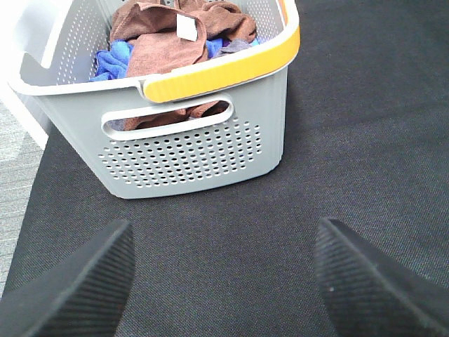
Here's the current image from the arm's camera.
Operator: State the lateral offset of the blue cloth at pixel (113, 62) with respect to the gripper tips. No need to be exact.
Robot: Left 15 cm.
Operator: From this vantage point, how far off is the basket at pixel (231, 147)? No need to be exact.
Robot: 37 cm.
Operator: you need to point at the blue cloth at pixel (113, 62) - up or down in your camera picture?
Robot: Up.
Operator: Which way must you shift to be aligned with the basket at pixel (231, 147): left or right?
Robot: Right.
